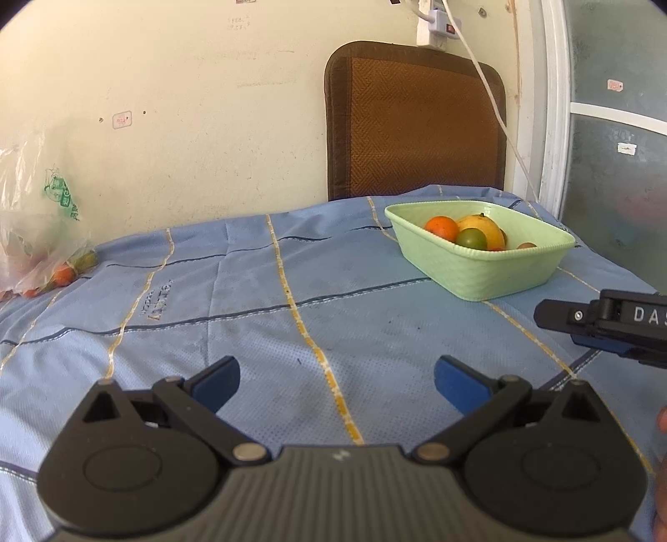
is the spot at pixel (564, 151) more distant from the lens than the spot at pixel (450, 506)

Yes

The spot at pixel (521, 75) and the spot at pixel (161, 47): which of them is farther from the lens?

The spot at pixel (521, 75)

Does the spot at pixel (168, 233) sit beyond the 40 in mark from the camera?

No

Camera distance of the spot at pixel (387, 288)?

11.0 in

